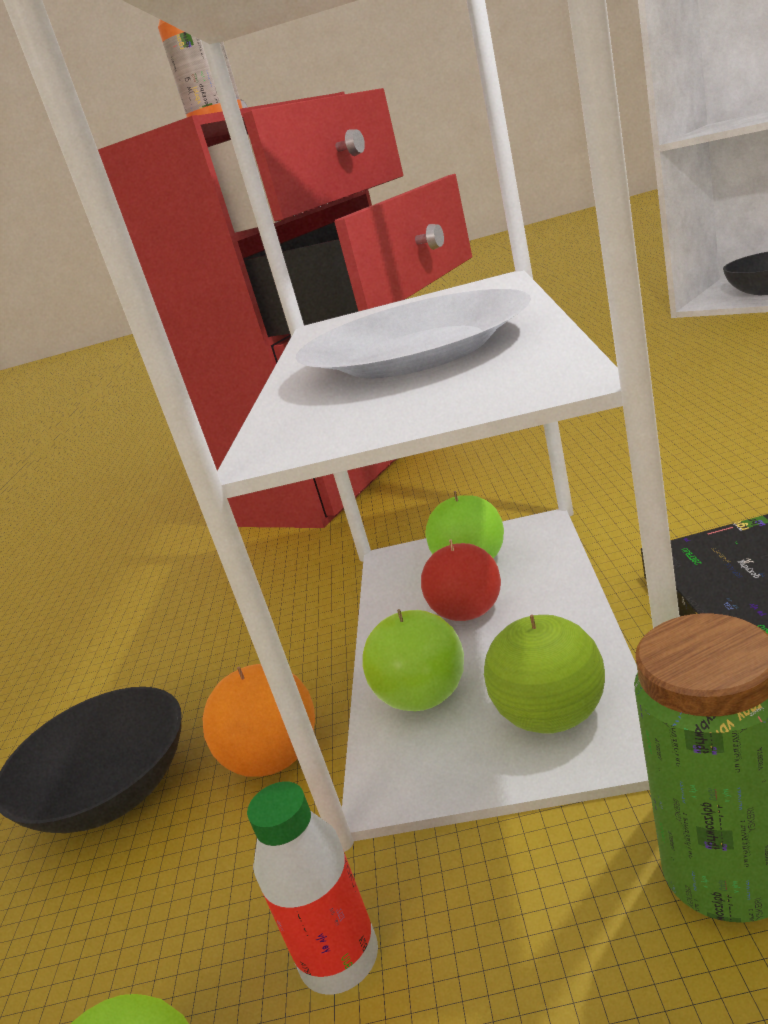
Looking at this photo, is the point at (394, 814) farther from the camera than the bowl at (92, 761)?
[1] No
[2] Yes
[1]
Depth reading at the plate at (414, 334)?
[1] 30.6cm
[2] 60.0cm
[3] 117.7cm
[2]
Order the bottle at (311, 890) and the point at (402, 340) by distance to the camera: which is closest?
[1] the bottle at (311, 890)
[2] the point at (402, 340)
[1]
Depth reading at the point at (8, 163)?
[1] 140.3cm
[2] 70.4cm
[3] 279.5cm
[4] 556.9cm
[3]
